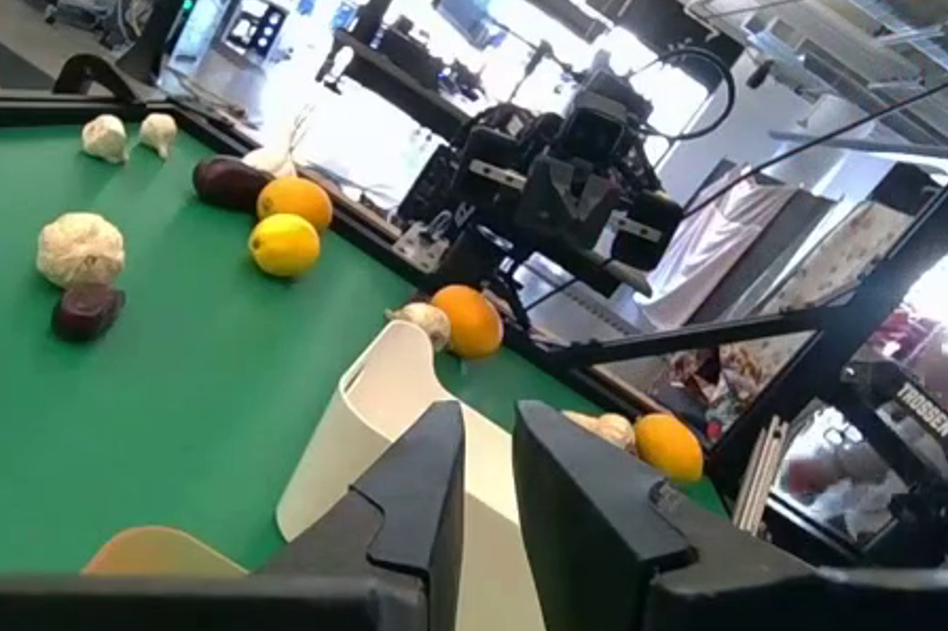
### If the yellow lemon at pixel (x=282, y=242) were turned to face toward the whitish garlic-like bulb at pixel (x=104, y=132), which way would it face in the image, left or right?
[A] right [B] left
B

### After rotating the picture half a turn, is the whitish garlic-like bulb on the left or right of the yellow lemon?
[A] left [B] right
B

